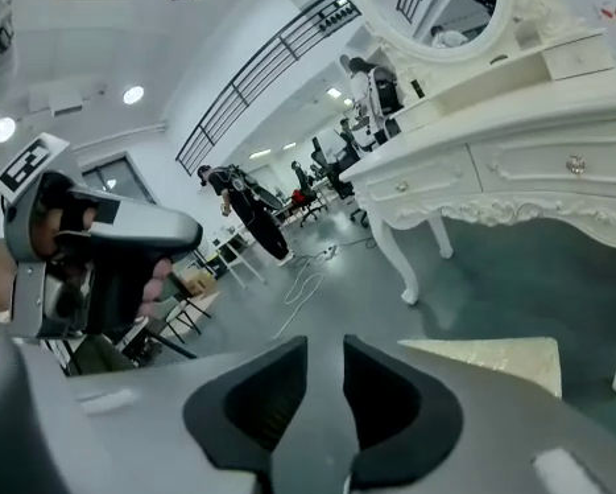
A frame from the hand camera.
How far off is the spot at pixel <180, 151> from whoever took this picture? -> Close to 4.975 m.
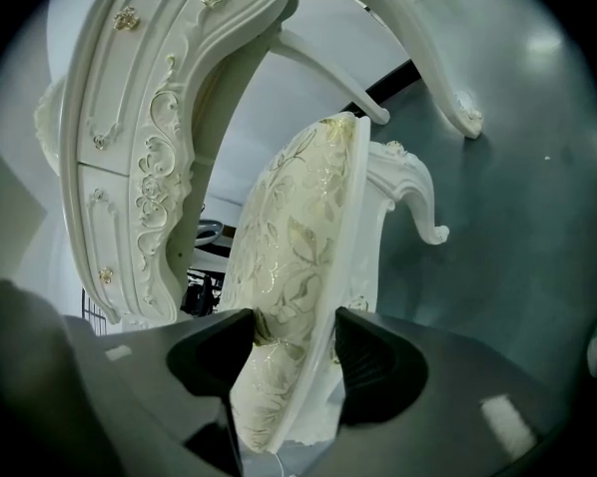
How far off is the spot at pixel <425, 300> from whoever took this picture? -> Close to 0.301 m.
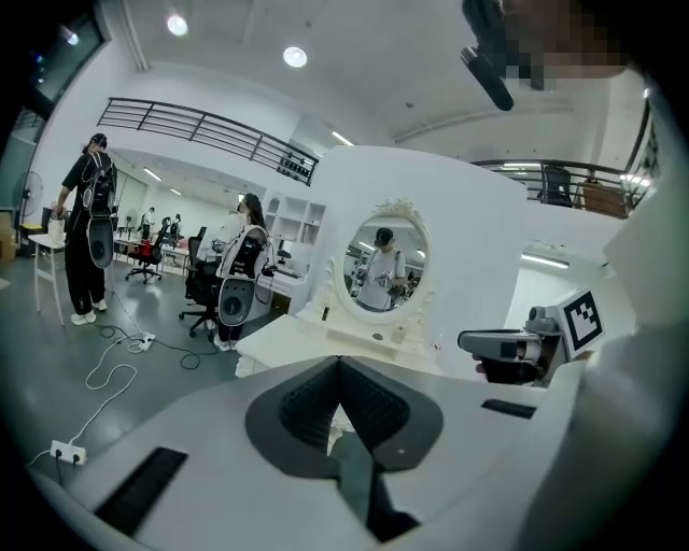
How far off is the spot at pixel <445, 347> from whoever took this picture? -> Close to 0.837 m.
